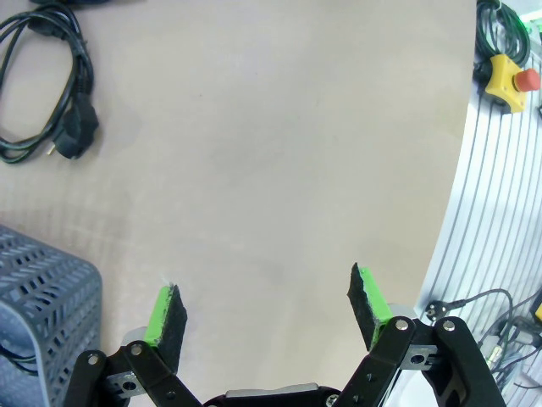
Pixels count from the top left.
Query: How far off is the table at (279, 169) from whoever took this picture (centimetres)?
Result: 25.5 cm
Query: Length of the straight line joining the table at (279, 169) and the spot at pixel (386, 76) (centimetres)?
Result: 13.4 cm
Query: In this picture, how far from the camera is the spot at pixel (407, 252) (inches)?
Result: 10.9 in
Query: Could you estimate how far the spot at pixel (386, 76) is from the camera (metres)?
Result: 0.253 m
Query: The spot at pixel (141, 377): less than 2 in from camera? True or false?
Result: false
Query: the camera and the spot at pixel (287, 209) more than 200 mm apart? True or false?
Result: true
